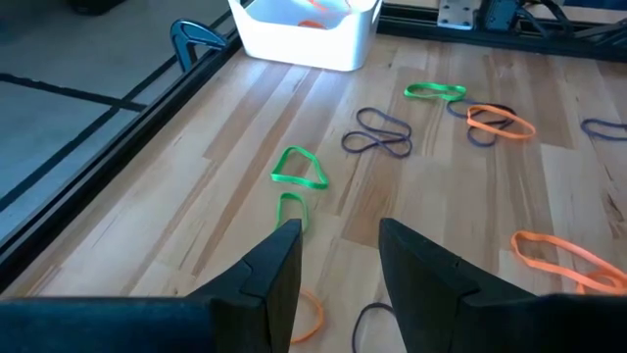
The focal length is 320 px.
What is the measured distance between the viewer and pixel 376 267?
249 millimetres

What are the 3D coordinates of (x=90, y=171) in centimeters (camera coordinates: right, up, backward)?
(-21.8, 0.8, -30.5)

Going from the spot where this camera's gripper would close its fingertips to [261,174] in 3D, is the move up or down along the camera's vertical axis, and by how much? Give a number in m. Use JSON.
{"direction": "up", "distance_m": 0.024}

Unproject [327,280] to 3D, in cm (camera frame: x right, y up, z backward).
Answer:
(0.9, -7.8, -24.3)

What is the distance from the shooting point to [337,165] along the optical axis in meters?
0.32

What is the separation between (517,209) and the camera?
27.9cm

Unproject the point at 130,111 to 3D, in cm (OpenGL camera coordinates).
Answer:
(-105.9, 39.0, -180.6)

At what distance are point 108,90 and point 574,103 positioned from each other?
2.29 m

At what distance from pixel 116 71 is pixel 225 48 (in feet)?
6.93

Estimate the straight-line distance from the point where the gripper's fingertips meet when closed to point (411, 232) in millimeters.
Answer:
25

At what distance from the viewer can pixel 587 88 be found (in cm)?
39.1

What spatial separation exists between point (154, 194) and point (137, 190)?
19 millimetres

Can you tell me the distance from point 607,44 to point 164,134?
22.87 inches

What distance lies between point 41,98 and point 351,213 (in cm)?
241.8

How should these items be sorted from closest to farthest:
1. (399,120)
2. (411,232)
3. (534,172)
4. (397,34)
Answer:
(411,232) → (534,172) → (399,120) → (397,34)

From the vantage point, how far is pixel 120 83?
6.556 ft

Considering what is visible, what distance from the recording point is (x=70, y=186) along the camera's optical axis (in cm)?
29.2

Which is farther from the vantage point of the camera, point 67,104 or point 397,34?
point 67,104

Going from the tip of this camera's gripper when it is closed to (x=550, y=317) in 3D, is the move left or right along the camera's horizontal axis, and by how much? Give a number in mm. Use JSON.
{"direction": "right", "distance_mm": 19}

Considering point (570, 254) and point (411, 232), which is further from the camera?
point (570, 254)

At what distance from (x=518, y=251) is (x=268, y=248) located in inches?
9.84

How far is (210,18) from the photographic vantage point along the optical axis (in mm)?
2620

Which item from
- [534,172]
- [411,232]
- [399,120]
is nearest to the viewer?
[411,232]

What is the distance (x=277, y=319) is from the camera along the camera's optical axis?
6.6 cm

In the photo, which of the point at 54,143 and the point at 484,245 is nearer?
the point at 484,245

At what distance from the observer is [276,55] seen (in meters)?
0.45

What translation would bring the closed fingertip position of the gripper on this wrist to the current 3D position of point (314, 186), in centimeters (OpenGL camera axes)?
(-1.1, 1.2, -19.1)
